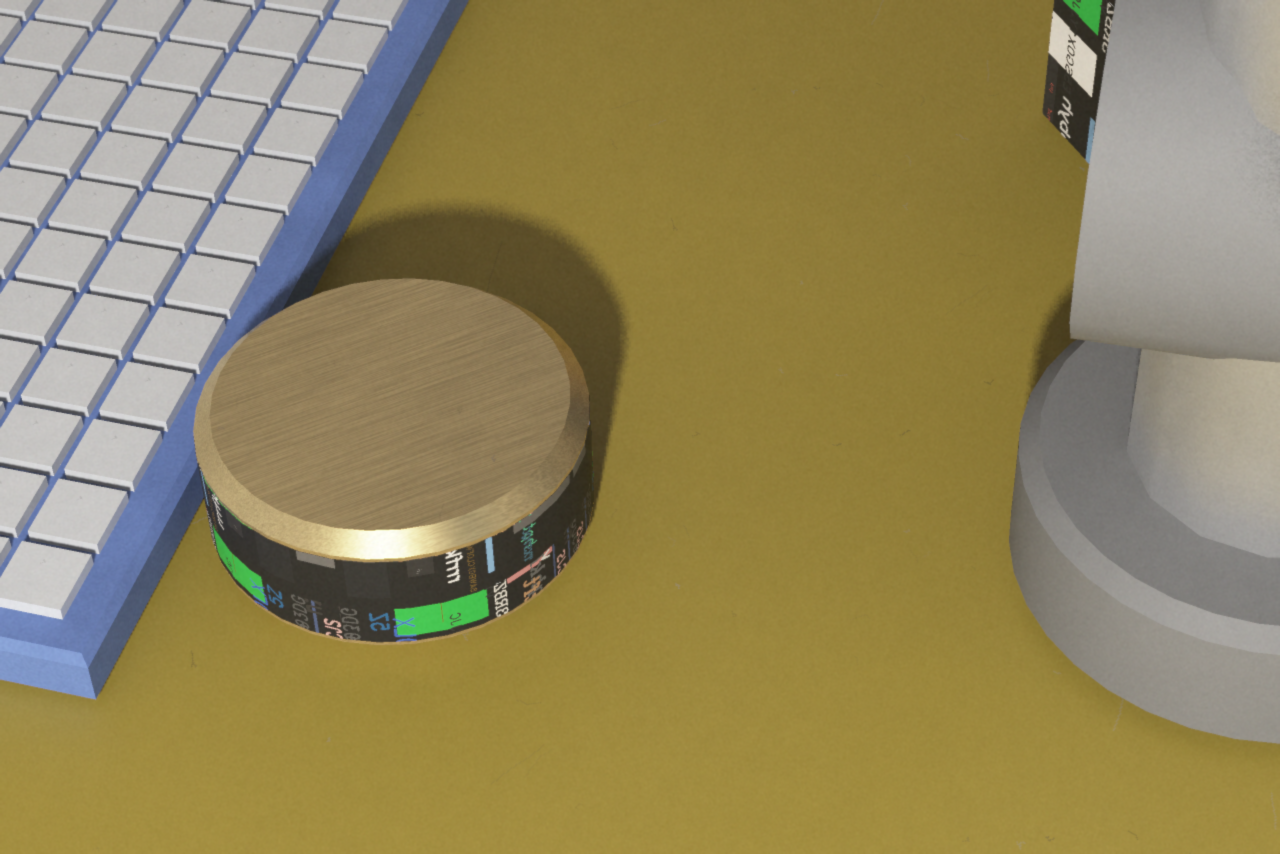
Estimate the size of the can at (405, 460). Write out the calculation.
True size: about 8.3 cm
Opposite edges: (199, 472), (591, 451)
Size in pixels = sqrt((591 - 199)^2 + (472 - 451)^2) = 393 px
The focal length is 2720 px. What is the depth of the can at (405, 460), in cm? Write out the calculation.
Distance = focal length * true size / size in pixels = 2720 * 8.3 / 393 = 57.4 cm
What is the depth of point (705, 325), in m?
0.647
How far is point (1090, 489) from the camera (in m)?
0.558
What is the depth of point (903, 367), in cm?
63.5
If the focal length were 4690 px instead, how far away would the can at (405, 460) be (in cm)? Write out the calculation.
Distance = focal length * true size / size in pixels = 4690 * 8.3 / 393 = 99.1 cm
